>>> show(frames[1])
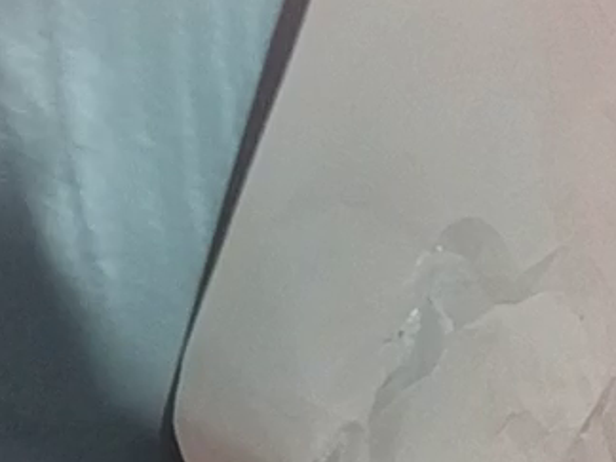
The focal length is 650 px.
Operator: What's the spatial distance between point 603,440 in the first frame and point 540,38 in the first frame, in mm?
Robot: 123mm.
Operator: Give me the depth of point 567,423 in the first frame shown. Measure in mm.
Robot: 150mm.
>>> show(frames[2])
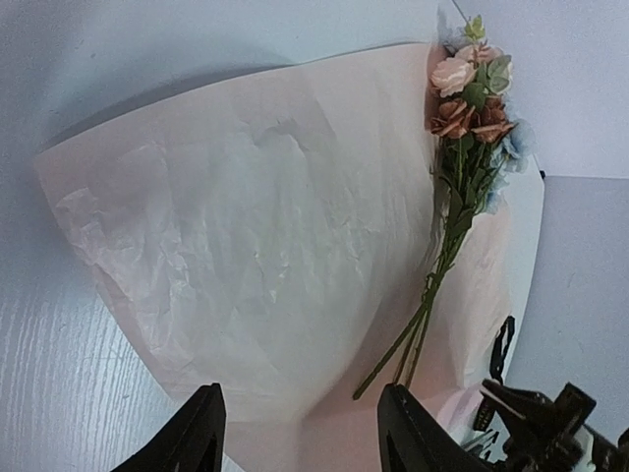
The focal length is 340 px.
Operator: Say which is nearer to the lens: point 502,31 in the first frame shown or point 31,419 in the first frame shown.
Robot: Point 31,419 in the first frame shown.
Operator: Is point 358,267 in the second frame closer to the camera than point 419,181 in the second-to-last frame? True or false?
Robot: False.
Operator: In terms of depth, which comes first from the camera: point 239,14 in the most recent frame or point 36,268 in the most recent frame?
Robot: Point 36,268 in the most recent frame.
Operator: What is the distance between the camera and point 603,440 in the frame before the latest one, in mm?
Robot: 165mm.
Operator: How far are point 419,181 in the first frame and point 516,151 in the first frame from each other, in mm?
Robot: 22mm.
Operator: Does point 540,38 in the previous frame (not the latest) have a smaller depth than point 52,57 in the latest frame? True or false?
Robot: True.
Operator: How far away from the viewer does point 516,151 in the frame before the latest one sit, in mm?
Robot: 100mm.
